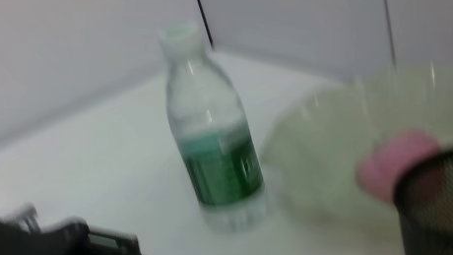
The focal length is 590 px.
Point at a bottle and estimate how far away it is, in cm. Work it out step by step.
Pixel: (206, 111)
Edges: (176, 25), (243, 227)
Size in pixels = √((243 - 176)² + (227 - 25)²) = 213 px
Actual size ≈ 17.3 cm
Distance = focal length × actual size / size in pixels = 590 × 17.3 / 213 = 47.9 cm
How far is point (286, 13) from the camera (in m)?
0.737
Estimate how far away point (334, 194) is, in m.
0.427
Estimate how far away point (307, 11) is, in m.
0.698
